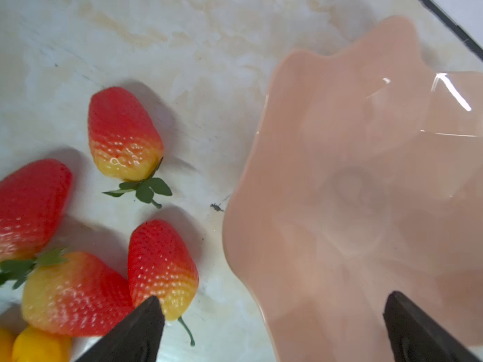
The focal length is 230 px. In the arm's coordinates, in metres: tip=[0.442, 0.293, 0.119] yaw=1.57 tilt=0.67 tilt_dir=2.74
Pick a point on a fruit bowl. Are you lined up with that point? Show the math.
Fruit bowl: pixel (364, 138)
Spot straight below the gripper: (254, 280)
Offset right in the image: about 0.112 m
Offset up in the image: about 0.104 m
Image right, in the arm's axes = (cos(yaw), sin(yaw)) = (cos(1.57), sin(1.57)) = (0.001, 1.000)
Image up, in the arm's axes = (-sin(yaw), cos(yaw)) = (-1.000, 0.001)
Move = offset right * image right + offset up * image up = 0.112 * (0.001, 1.000) + 0.104 * (-1.000, 0.001) = (-0.104, 0.112) m
Target = tip + move = (0.442, 0.293) + (-0.104, 0.112) = (0.338, 0.405) m
Length of the move = sqrt((-0.104)^2 + 0.112^2) = 0.153 m
Lined up (within 0.02 m)? 0.153 >= 0.02, so no
